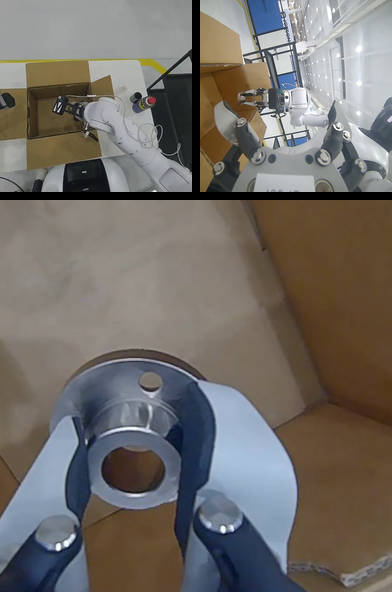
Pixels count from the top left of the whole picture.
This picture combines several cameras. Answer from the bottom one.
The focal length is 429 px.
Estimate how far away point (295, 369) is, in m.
0.29
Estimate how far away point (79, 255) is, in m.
0.26
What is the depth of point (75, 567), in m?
0.09
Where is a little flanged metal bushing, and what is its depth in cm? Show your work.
Position in the image: (125, 471)
Endpoints: (105, 500), (136, 351)
Size in pixels = sqrt((136 - 105)^2 + (500 - 351)^2) = 152 px
Actual size ≈ 4.6 cm
Depth = focal length * actual size / size in pixels = 429 * 4.6 / 152 = 13.0 cm
